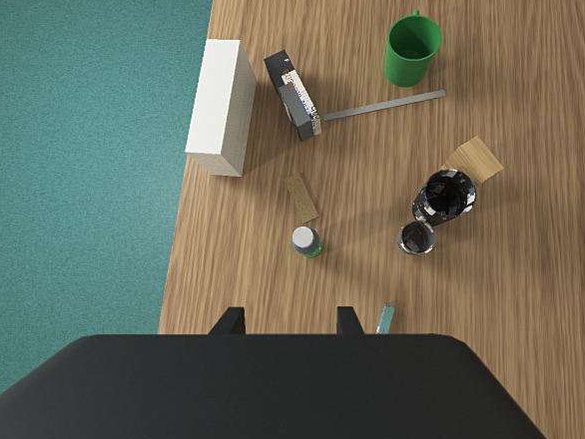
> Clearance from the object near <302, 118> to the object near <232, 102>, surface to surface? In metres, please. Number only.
0.029
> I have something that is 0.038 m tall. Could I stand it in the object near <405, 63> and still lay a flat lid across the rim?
Yes.
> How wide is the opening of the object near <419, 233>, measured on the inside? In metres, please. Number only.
0.051
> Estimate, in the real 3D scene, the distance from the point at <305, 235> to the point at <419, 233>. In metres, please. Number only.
0.220
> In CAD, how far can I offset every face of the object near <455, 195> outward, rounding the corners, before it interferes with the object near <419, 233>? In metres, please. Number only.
0.007
